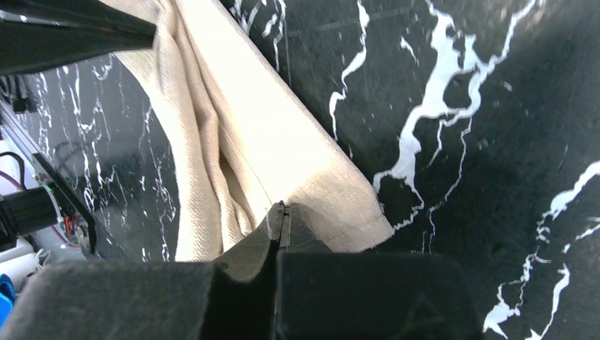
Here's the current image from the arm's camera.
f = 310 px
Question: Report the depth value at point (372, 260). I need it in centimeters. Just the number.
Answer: 3.3

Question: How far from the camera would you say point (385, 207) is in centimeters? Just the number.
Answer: 13.8

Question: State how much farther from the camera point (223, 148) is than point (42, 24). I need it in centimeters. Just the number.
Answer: 4.6

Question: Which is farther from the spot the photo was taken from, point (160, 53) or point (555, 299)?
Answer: point (160, 53)

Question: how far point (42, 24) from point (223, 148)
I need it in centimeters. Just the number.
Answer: 9.3

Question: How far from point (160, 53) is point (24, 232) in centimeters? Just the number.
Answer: 43.5

